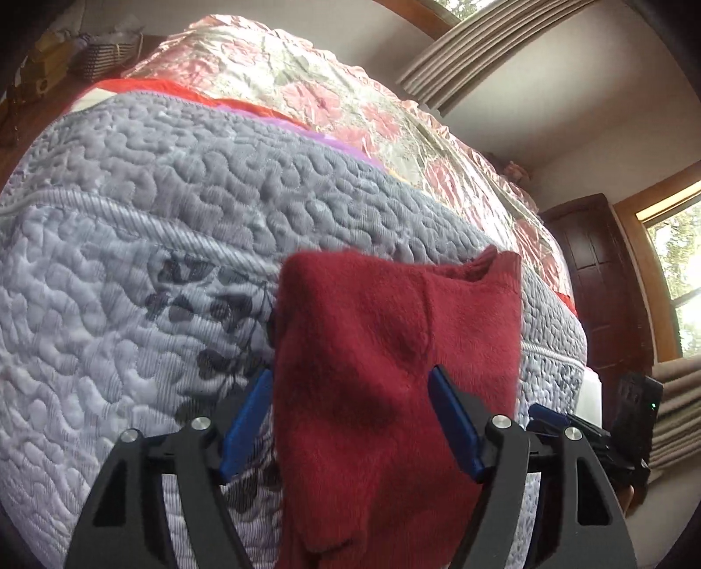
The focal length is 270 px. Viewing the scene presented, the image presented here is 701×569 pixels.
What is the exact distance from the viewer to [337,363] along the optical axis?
138 mm

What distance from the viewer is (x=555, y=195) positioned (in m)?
1.30

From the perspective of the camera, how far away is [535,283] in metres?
0.35

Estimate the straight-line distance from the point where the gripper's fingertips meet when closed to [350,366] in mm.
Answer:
8

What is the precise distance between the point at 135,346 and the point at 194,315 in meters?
0.04

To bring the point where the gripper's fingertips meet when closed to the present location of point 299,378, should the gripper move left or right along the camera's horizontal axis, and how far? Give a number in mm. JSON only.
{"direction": "left", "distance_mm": 28}

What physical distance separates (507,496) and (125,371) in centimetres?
18.1

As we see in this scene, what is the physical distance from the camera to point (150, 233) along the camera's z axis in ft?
0.43

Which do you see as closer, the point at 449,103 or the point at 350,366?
the point at 350,366

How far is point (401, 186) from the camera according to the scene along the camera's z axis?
26.7 centimetres

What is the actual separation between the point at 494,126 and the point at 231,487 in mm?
1901

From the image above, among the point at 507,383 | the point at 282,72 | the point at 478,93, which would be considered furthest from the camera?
the point at 478,93

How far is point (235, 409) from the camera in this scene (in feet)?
0.26

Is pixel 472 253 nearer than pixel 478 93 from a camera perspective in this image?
Yes

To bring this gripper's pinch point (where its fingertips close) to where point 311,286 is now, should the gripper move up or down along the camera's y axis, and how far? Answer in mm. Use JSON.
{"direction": "up", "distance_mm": 40}

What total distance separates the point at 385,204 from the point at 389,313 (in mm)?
127

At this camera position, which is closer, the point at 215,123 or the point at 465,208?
the point at 215,123

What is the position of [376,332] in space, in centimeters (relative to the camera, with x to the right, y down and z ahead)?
(1.5, 2.1, 15.5)

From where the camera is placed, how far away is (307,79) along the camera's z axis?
587 mm

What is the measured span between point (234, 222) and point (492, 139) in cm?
183.9

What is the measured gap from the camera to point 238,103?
42.6 cm

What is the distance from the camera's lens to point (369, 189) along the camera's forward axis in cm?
24.0

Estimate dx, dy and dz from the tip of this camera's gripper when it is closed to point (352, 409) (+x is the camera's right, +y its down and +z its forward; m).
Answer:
(0.002, 0.027, 0.007)

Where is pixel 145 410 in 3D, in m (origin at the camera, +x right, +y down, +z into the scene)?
(-0.114, 0.064, 0.107)

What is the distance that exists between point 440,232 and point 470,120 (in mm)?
1524

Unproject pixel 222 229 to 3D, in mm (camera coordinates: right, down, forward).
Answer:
(-87, -46, 164)

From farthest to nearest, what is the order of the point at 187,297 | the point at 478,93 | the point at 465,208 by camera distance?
the point at 478,93
the point at 465,208
the point at 187,297
